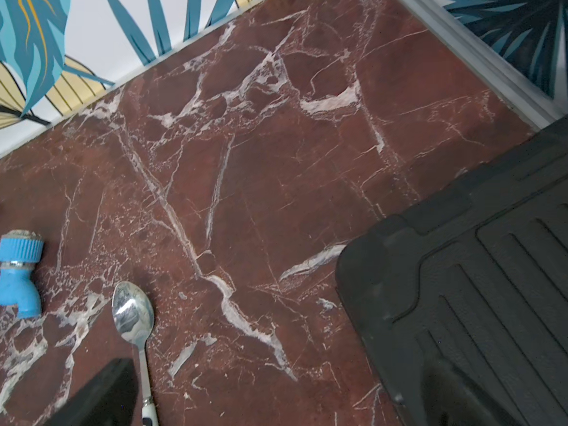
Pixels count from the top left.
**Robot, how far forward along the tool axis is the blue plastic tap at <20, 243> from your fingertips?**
About 0.213 m, forward only.

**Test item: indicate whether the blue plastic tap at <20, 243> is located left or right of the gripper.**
Pretty sure it's left.

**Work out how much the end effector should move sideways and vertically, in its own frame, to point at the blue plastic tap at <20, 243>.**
Move the gripper 0.268 m to the left and 0.111 m down.

